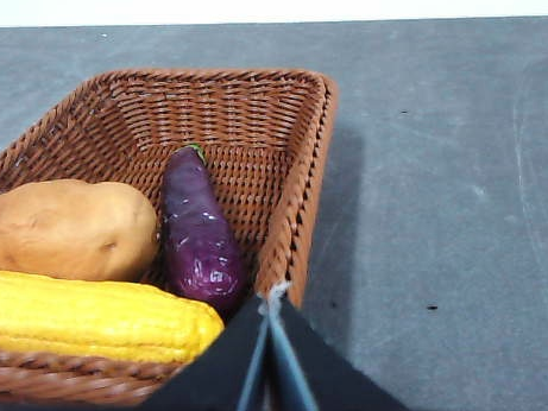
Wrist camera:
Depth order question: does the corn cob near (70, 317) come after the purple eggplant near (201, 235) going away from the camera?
No.
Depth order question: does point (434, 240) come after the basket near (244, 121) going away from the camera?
No.
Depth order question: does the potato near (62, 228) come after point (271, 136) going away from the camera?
No.
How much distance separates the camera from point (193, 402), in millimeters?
80 mm.
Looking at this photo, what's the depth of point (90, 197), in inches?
10.3 in.
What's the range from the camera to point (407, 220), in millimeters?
352 mm.
